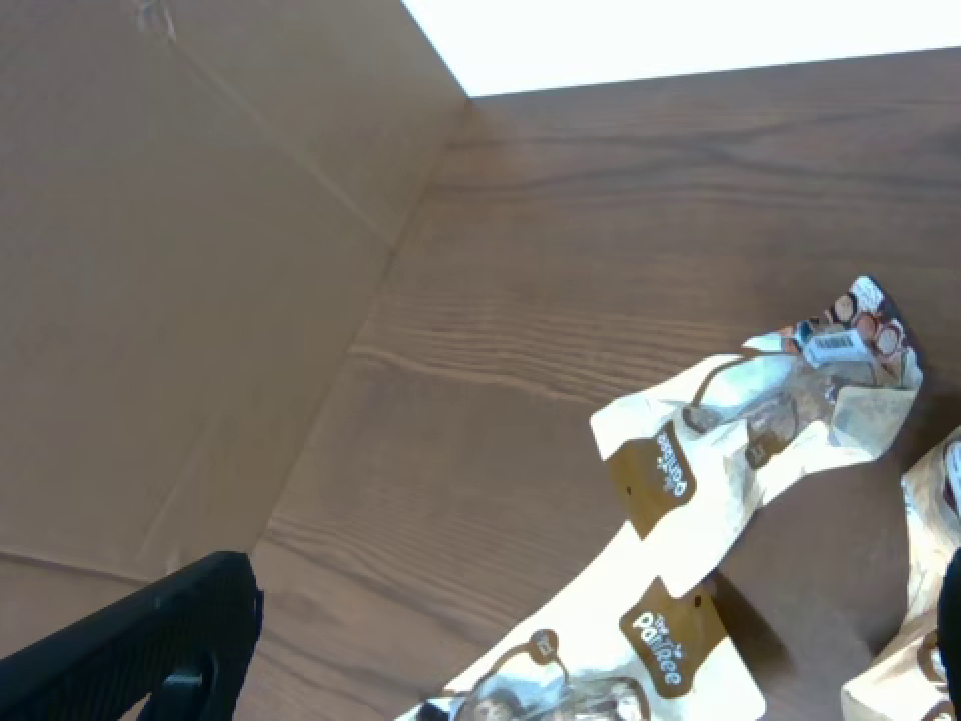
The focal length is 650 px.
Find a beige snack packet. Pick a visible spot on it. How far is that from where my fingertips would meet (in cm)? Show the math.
Where the fingertips would meet: pixel (558, 592), depth: about 9.5 cm
Beige snack packet: pixel (781, 411), depth: about 41.6 cm
Forward = object depth - fingertip depth = 41.6 - 9.5 = 32.1 cm
Right of the fingertips: about 13.9 cm
Down from the fingertips: about -0.2 cm
Distance = sqrt(forward^2 + right^2 + down^2) = sqrt(32.1^2 + 13.9^2 + (-0.2)^2) = 35.0 cm
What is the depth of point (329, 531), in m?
0.58
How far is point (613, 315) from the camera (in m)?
0.55
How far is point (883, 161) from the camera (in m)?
0.51
